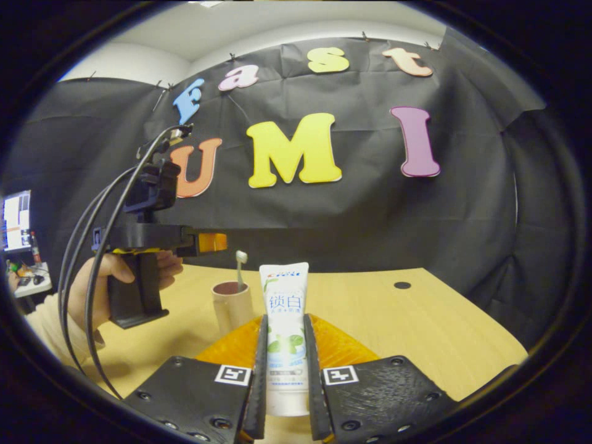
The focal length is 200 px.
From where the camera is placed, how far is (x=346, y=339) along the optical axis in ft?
0.29

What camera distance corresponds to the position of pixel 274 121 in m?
0.74

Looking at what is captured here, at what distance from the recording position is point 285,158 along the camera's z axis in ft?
2.42

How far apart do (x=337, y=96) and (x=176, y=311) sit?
1.01 m

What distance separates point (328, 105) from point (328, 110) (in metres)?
0.04

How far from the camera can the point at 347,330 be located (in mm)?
324

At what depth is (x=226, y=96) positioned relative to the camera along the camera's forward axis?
810 mm

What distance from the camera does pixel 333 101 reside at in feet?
2.18

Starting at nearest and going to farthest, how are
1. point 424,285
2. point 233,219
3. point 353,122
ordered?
point 424,285, point 353,122, point 233,219

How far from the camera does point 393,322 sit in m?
0.32

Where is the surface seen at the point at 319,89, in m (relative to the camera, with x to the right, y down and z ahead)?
(0.107, -0.661, 0.681)

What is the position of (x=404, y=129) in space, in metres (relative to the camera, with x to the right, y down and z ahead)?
(0.380, -0.370, 0.544)

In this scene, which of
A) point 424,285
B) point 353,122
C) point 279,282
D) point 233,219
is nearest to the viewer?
point 279,282

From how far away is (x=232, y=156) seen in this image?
0.80m

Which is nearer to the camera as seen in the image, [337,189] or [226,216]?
[337,189]

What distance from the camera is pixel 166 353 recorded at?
214 millimetres

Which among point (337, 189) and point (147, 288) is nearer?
point (147, 288)

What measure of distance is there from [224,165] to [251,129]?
0.22 metres

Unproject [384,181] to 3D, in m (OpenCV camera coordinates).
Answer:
(0.301, -0.157, 0.615)

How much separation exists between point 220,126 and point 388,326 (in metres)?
1.08

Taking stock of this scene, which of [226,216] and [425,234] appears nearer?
[425,234]

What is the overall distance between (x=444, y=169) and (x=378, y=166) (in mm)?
256

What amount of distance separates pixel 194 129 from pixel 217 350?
114.2 centimetres
